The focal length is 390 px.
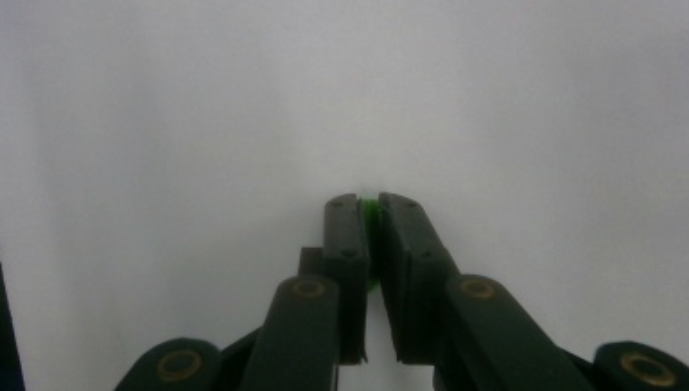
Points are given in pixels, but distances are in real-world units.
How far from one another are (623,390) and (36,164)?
0.481ft

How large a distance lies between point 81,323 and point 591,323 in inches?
5.84

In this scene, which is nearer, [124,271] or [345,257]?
[345,257]

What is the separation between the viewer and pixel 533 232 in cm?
11.3

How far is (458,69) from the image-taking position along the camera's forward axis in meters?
0.114

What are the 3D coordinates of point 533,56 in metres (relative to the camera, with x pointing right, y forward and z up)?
(0.055, 0.115, 0.040)

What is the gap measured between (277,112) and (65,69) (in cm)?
6.6

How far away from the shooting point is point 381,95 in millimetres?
114

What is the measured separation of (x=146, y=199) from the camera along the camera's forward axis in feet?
0.371

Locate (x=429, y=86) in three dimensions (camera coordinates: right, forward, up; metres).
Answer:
(0.025, 0.114, 0.032)

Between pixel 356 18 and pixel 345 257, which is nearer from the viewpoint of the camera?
pixel 345 257

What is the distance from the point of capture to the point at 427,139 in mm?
114

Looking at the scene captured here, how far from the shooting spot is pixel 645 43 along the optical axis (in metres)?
0.115

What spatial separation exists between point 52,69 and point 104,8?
0.024 metres

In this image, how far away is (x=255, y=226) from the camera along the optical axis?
4.45 inches

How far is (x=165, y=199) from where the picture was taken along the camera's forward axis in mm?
113

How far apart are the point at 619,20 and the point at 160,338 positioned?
0.534 feet

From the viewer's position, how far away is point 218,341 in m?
0.112

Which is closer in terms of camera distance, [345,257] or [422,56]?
[345,257]

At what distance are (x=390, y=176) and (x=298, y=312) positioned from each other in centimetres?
6.2

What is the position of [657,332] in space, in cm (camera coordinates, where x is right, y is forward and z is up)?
(8.9, 11.2, -3.9)
